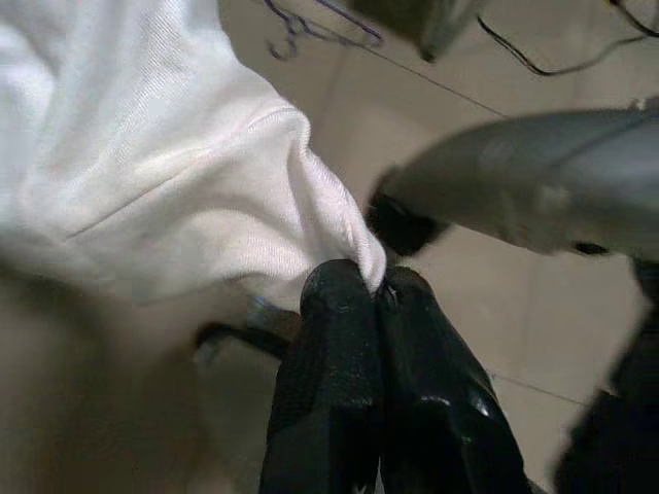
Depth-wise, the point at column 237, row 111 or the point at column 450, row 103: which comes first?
Going with the point at column 237, row 111.

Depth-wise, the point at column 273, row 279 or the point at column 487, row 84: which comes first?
Going with the point at column 273, row 279.

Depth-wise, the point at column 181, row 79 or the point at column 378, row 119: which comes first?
Going with the point at column 181, row 79.

